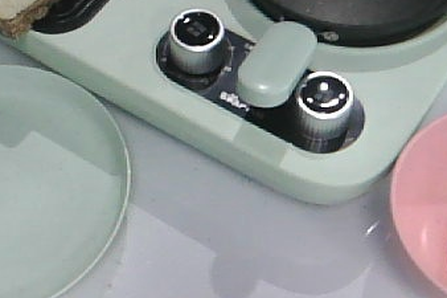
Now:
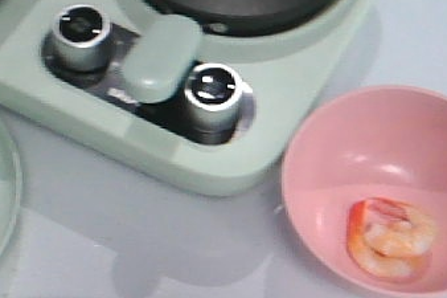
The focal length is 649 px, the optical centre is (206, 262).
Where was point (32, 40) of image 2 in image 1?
[147, 41]
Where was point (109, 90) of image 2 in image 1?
[220, 94]
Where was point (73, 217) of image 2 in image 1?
[174, 216]
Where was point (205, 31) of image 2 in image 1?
[318, 39]
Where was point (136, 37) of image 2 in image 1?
[249, 43]
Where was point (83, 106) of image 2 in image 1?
[195, 109]
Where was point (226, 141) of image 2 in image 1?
[334, 149]
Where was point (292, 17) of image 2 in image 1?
[411, 29]
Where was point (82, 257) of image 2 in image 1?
[181, 255]
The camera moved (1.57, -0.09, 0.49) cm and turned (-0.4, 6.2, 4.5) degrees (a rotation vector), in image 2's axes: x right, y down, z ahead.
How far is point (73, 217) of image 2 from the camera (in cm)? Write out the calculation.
In image 1: (174, 216)
Lens distortion: small
Corrected for the turn = (174, 216) rotated by (0.4, -6.2, -4.5) degrees = (99, 216)
Parallax in x = 99 - 73 = 26 px
Pixels from centre = 99 - 206 = -107 px
Depth = (focal length * move right - pixels from centre * move ahead) / parallax = (649 * 1.57 - (-107) * 0.49) / 26 = (1018.93 - (-52.43)) / 26 = 1071.36 / 26 = 41.2 cm
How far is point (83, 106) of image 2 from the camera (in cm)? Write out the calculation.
In image 1: (195, 109)
Lens distortion: small
Corrected for the turn = (195, 109) rotated by (0.4, -6.2, -4.5) degrees = (112, 107)
Parallax in x = 112 - 83 = 29 px
Pixels from centre = 112 - 206 = -94 px
Depth = (focal length * move right - pixels from centre * move ahead) / parallax = (649 * 1.57 - (-94) * 0.49) / 29 = (1018.93 - (-46.06)) / 29 = 1064.99 / 29 = 36.7 cm
